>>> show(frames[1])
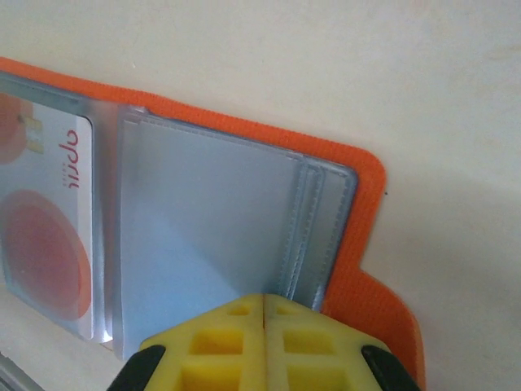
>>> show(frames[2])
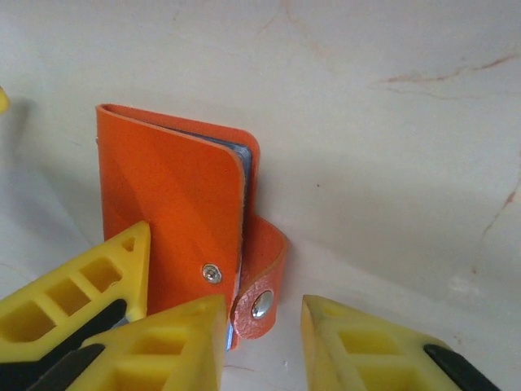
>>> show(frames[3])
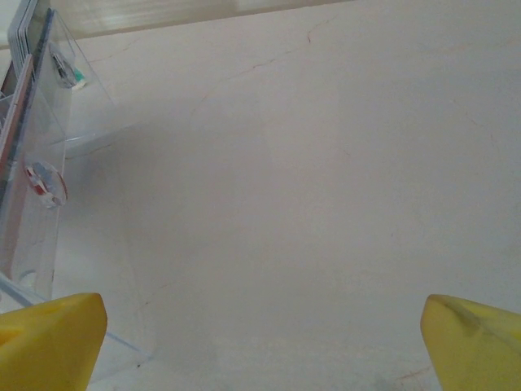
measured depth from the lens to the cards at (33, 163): 5.7 inches
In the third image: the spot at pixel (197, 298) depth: 6.7 inches
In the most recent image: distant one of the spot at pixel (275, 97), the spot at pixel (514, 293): The spot at pixel (275, 97)
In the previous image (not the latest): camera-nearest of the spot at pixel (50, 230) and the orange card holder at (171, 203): The orange card holder at (171, 203)
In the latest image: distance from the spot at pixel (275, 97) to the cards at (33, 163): 7.3 inches
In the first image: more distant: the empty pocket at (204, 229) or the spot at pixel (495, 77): The empty pocket at (204, 229)
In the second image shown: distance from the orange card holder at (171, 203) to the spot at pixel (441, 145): 3.4 inches
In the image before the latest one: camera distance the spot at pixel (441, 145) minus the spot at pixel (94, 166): -2.6 inches
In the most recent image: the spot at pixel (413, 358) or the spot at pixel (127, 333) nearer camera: The spot at pixel (413, 358)
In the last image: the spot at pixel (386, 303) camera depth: 6.0 inches
